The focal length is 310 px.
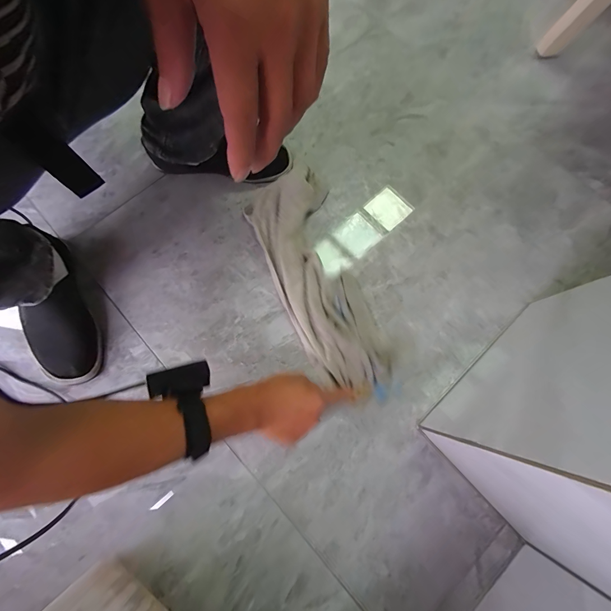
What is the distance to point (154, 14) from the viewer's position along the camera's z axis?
0.17m

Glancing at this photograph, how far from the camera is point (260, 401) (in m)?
0.39

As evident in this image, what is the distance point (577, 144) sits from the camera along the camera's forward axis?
2.083ft

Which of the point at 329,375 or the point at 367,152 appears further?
the point at 367,152

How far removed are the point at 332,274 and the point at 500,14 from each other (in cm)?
78.6

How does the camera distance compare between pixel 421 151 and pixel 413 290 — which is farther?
pixel 421 151

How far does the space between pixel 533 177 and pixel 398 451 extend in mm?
571

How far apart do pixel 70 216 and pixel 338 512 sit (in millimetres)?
671

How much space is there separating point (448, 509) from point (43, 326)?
2.174ft

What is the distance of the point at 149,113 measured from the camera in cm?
45.4

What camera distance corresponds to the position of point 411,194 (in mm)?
598

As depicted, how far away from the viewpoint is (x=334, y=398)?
0.49 m

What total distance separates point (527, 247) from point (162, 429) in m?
0.66

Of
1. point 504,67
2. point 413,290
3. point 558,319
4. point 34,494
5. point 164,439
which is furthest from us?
point 504,67

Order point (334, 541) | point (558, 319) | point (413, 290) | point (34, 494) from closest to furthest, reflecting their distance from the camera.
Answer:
point (34, 494) → point (558, 319) → point (334, 541) → point (413, 290)

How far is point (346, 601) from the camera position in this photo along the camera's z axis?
428mm

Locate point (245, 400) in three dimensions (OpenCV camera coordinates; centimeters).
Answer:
(-7.3, 11.6, 38.2)

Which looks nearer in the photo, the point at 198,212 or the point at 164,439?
the point at 164,439

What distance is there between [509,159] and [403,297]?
1.224 ft

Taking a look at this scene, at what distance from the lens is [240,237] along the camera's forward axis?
563 mm

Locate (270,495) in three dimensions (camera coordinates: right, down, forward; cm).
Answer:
(-5.1, 27.8, 45.9)

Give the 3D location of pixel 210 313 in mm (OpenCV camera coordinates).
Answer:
(-160, 13, 527)

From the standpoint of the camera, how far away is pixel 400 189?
59.9 centimetres
